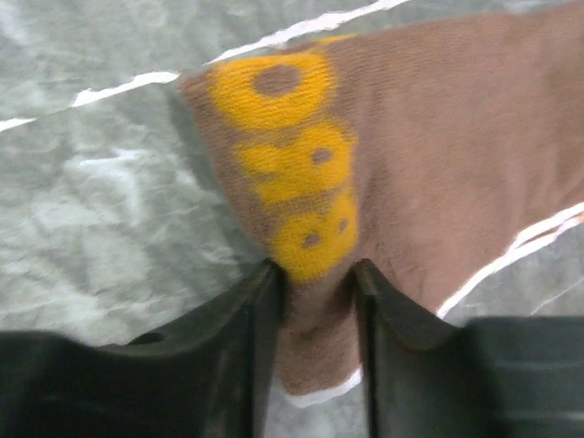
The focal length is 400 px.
does the camera sit more than 0.035 metres from the spot at pixel x=189, y=363
Return a boolean. true
So how far away from us is the spot at pixel x=320, y=133 in this picture? I need it in meters. 0.122 metres
Let me check the distance from the spot at pixel x=320, y=133 to the spot at pixel x=524, y=20. I need it in meters. 0.123 metres
Straight-line distance, the spot at pixel x=533, y=92 to the spot at pixel x=147, y=161? I need it in meters. 0.177 metres
What is the direct line distance between the spot at pixel x=195, y=192 and the spot at pixel x=189, y=363? I need it in meters. 0.081 metres
Say the depth of the spot at pixel x=195, y=192. I need it in meters. 0.136 metres
